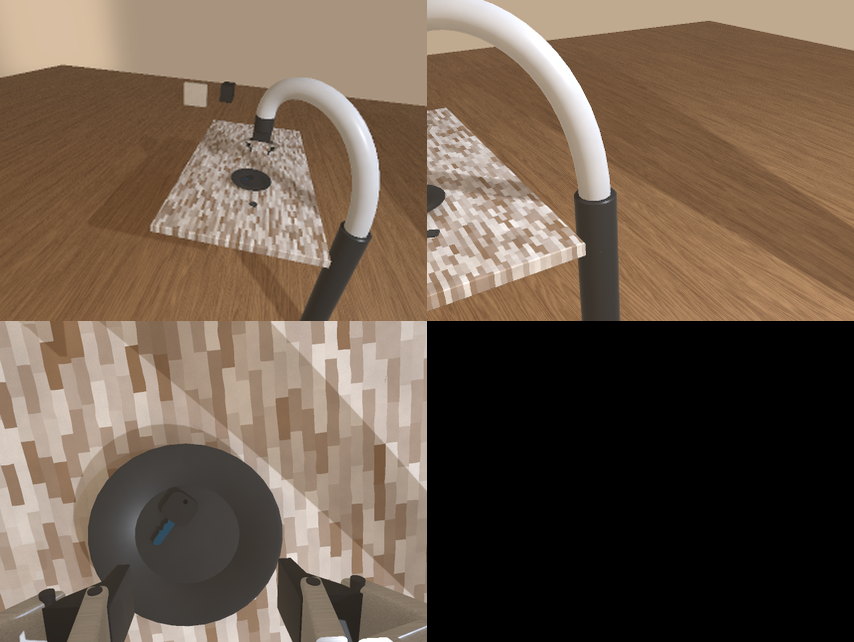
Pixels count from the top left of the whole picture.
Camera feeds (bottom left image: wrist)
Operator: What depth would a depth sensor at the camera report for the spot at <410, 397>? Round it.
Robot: Depth: 23 centimeters.
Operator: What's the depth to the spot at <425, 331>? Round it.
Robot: It's about 22 centimeters away.
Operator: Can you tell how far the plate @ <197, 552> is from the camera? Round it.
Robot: I'd estimate 24 centimeters.
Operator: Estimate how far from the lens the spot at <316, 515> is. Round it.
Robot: It's roughly 24 centimeters from the lens.
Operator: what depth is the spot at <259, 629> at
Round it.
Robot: That's 26 centimeters.
